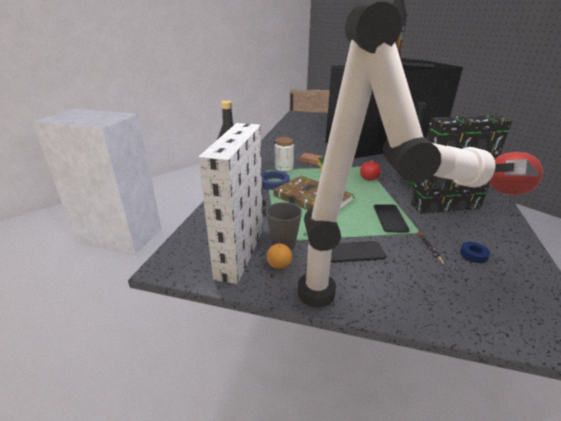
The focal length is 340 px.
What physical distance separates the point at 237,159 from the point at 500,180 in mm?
485

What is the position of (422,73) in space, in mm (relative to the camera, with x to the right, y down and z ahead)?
(566, -548, 1352)

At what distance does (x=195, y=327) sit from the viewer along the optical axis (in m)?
1.819

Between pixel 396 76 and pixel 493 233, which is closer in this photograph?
pixel 396 76

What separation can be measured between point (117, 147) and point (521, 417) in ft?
7.972

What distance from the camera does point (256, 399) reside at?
1486 mm

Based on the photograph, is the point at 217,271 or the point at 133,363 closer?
the point at 217,271

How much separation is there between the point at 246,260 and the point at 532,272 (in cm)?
68.5

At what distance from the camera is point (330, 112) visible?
1.503 metres

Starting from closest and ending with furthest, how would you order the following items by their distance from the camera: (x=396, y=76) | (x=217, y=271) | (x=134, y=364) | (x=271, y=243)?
1. (x=396, y=76)
2. (x=217, y=271)
3. (x=271, y=243)
4. (x=134, y=364)

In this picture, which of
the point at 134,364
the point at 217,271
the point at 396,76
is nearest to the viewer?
the point at 396,76

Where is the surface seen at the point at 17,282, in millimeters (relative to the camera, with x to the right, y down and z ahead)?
(-1631, 449, 2103)

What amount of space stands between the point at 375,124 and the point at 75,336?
5.941 ft

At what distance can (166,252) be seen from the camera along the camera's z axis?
0.866 meters

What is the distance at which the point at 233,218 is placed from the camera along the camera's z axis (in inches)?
26.84

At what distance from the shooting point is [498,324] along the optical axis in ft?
2.209

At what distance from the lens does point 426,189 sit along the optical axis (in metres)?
0.993

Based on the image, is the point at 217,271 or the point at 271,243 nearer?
the point at 217,271

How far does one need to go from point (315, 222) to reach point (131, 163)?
6.185ft

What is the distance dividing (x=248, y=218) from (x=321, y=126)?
115.3 centimetres

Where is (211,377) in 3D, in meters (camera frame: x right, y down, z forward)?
(-0.320, 0.776, 1.573)

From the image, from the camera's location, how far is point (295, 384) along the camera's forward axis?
1.547 metres

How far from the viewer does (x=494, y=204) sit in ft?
3.580
